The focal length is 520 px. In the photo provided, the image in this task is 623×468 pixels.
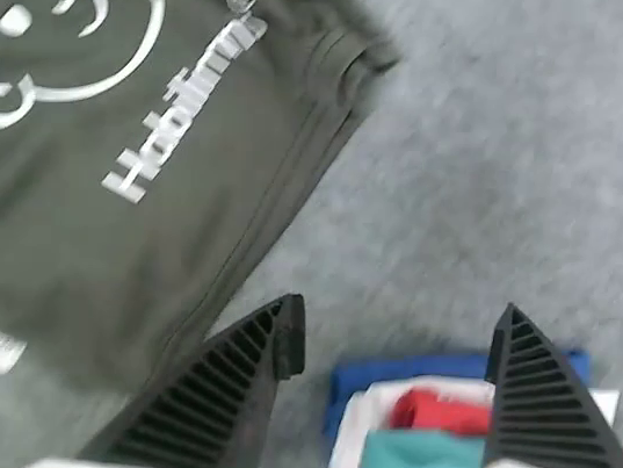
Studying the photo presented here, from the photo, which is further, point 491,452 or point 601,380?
point 601,380

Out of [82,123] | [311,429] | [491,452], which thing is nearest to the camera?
[491,452]

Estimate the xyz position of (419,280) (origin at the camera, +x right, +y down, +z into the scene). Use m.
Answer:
(0.062, 0.027, 0.297)

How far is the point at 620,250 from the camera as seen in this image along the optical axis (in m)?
0.323

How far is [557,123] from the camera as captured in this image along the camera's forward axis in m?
0.305

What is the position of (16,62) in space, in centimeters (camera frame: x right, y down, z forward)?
(-13.3, -7.8, 24.4)

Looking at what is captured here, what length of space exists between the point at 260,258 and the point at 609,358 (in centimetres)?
23.5

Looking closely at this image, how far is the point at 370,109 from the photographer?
0.921 ft

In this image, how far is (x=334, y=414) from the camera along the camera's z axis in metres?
0.285

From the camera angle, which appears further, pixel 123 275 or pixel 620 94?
pixel 620 94

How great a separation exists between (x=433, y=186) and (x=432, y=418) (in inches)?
4.90

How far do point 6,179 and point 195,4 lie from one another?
4.75 inches

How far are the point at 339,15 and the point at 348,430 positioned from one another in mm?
216

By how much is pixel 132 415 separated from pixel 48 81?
0.208 m

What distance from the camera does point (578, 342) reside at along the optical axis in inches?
12.73

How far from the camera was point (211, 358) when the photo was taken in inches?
4.26

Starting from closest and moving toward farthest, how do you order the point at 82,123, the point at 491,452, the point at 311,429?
the point at 491,452
the point at 82,123
the point at 311,429

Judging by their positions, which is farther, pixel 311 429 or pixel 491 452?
pixel 311 429

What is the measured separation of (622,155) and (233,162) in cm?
23.8

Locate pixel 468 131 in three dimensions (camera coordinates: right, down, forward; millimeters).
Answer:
(89, -58, 294)

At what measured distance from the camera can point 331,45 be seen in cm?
27.1

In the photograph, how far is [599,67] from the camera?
307mm

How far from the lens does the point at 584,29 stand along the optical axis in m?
0.302
